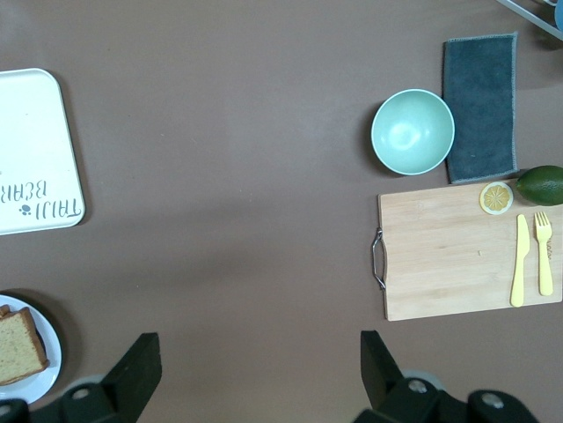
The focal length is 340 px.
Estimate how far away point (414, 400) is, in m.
0.10
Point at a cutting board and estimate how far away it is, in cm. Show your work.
Position in the image: (457, 251)
Edges: (465, 185), (479, 311)
Size in the image = sqrt((479 - 465)^2 + (311 - 185)^2) = 127 px
Actual size ≈ 23.7 cm
Depth = focal length * actual size / size in the image = 340 * 23.7 / 127 = 63.4 cm
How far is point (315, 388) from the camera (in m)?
0.66
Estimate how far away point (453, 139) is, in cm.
58.9
